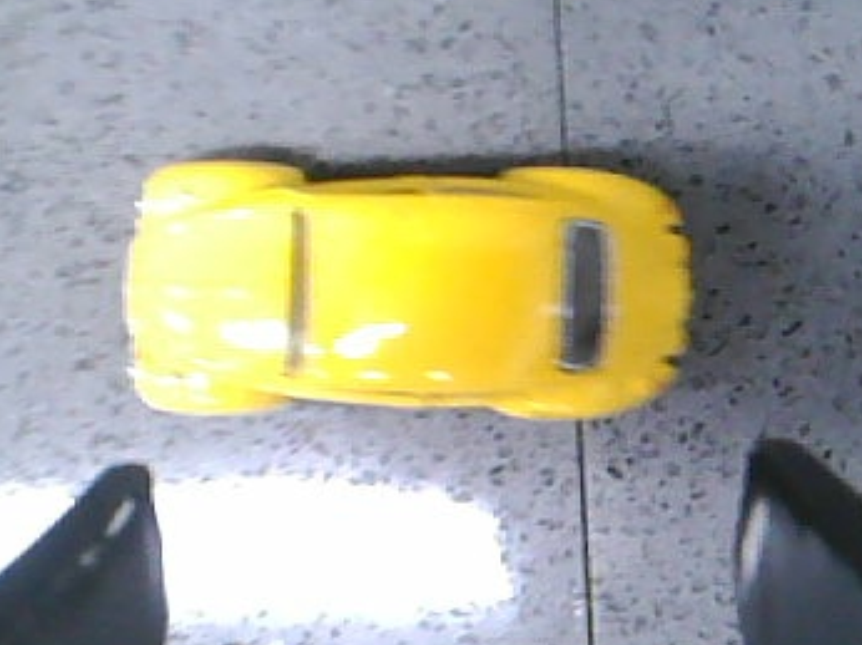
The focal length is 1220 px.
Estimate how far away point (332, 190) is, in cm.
22.4
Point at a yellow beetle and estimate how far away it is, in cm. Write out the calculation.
Position in the image: (521, 290)
Endpoints: (128, 286), (688, 294)
Size in pixels = sqrt((688 - 128)**2 + (294 - 286)**2) = 560 px
Real size ~ 10.1 cm
Depth = focal length * real size / size in pixels = 1220 * 10.1 / 560 = 22.0 cm
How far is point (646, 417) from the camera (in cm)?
24.2
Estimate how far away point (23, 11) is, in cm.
25.4
